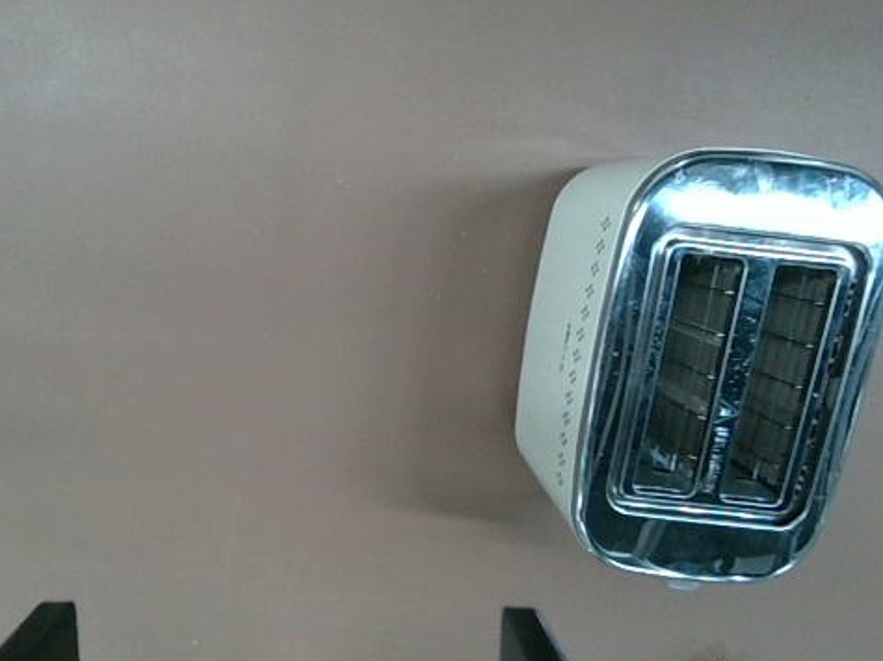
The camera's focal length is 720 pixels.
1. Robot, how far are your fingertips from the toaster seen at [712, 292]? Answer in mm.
356 millimeters
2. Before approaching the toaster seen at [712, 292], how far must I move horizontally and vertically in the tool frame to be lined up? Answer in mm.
230 millimeters to the right / 70 millimeters up
